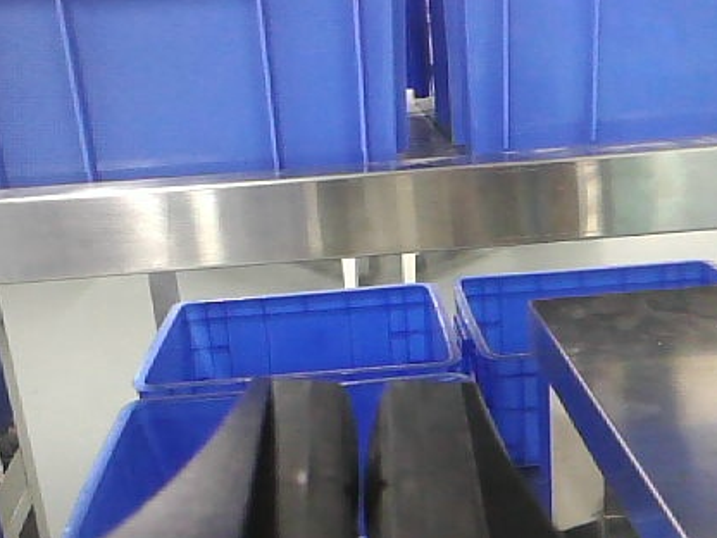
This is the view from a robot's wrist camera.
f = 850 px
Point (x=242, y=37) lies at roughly 57.9 centimetres from the camera.
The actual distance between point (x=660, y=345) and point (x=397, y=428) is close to 45.7 centimetres.
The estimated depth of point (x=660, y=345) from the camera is 52.4 centimetres.
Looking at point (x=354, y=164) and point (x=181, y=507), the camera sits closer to point (x=181, y=507).
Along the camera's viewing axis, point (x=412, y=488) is 9.3 centimetres out.
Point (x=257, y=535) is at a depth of 8.4 centimetres.
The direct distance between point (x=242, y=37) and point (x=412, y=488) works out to 52.7 centimetres.
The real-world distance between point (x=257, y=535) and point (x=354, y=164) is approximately 53.2 centimetres.
